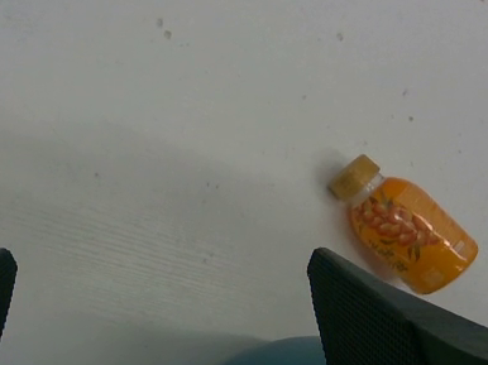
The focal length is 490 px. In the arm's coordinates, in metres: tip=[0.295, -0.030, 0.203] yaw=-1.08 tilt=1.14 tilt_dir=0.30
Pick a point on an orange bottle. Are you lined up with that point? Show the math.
Orange bottle: pixel (395, 217)
Going straight down, the gripper lands at: (52, 311)
Offset right in the image ~ 0.248 m
Offset up in the image ~ 0.073 m
Image right, in the arm's axes = (cos(yaw), sin(yaw)) = (cos(-1.08), sin(-1.08)) = (0.471, -0.882)
Image up, in the arm's axes = (-sin(yaw), cos(yaw)) = (0.882, 0.471)
Move = offset right * image right + offset up * image up = 0.248 * (0.471, -0.882) + 0.073 * (0.882, 0.471) = (0.181, -0.184) m
Target = tip + move = (0.295, -0.030) + (0.181, -0.184) = (0.476, -0.214) m
Distance to move = sqrt(0.181**2 + (-0.184)**2) = 0.258 m
Lined up (within 0.02 m)? 0.258 >= 0.02, so no
